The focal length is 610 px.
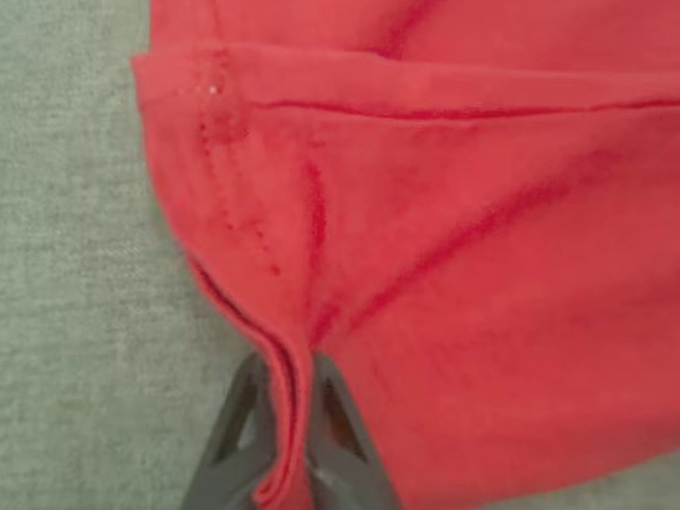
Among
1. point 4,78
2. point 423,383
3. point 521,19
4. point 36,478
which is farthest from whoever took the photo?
point 521,19

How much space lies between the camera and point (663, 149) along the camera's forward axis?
5.72 inches

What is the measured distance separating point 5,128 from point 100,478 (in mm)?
79

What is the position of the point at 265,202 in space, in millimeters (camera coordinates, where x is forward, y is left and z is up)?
(121, 15, 10)

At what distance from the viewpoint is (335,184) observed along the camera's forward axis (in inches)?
5.04

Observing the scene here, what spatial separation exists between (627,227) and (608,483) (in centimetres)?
5.5

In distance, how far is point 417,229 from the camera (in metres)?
0.125

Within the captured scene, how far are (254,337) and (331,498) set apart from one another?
3.3cm

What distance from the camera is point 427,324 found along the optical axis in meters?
0.115

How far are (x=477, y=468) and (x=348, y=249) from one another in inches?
1.85

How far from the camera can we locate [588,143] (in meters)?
0.141

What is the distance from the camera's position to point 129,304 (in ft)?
0.348

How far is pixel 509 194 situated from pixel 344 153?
3.5 centimetres

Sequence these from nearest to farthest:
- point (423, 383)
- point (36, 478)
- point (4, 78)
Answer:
point (36, 478) < point (423, 383) < point (4, 78)

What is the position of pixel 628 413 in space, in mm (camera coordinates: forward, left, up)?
(111, -52, -29)

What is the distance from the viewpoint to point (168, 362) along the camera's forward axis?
10.1 cm

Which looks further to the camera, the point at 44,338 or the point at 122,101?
the point at 122,101

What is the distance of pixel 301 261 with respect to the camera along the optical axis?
0.115 metres

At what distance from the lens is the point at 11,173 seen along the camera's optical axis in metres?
0.118

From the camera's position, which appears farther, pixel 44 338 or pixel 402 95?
pixel 402 95

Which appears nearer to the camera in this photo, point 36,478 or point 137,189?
point 36,478

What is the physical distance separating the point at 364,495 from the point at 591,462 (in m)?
0.053

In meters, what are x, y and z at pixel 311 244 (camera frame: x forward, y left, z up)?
(0.118, 0.005, 0.002)
